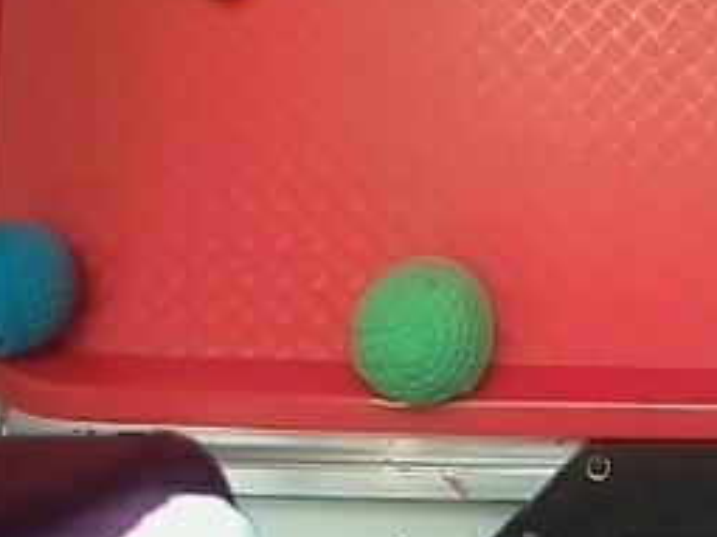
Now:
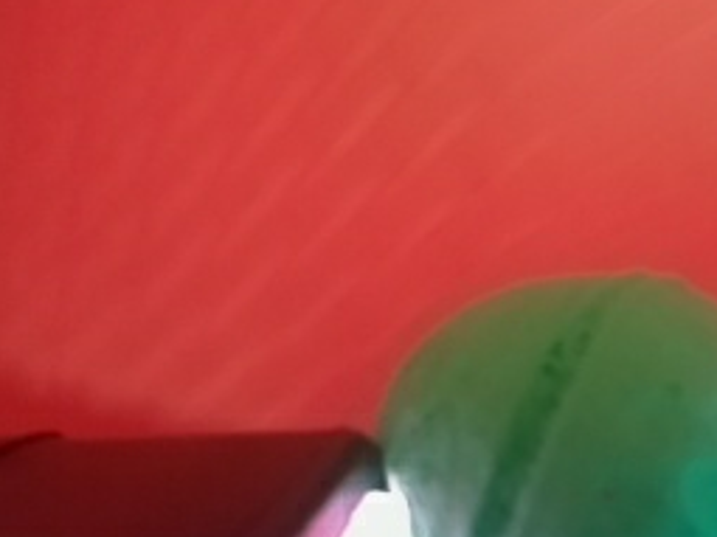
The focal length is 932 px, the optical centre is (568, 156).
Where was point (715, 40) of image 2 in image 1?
[513, 146]
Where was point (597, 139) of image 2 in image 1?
[470, 193]
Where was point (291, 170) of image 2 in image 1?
[340, 225]
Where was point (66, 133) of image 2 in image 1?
[233, 223]
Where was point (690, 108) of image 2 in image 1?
[506, 175]
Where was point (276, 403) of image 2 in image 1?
[345, 329]
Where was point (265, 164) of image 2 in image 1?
[328, 224]
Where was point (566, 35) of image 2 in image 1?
[451, 152]
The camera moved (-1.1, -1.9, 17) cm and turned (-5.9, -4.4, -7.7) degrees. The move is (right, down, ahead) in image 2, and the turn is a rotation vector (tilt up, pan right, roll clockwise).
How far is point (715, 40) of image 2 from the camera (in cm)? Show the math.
In image 1: (513, 146)
Lens distortion: small
Corrected for the turn = (513, 146) rotated by (5.9, 4.4, 7.7) degrees = (593, 47)
Shift in x = 593 − 715 = -122 px
Pixels from centre = 593 − 568 = 25 px
Depth = (focal length × move right − pixels from centre × move ahead) ÷ shift = (932 × (-1.1) − 25 × 17) ÷ (-122) = (-1025.2 − 425) ÷ (-122) = -1450.2 ÷ (-122) = 11.9 cm
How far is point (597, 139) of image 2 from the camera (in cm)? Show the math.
In image 1: (470, 193)
Lens distortion: small
Corrected for the turn = (470, 193) rotated by (5.9, 4.4, 7.7) degrees = (544, 89)
Shift in x = 544 − 597 = -53 px
Pixels from centre = 544 − 568 = -24 px
Depth = (focal length × move right − pixels from centre × move ahead) ÷ shift = (932 × (-1.1) − (-24) × 17) ÷ (-53) = (-1025.2 − (-408)) ÷ (-53) = -617.2 ÷ (-53) = 11.6 cm
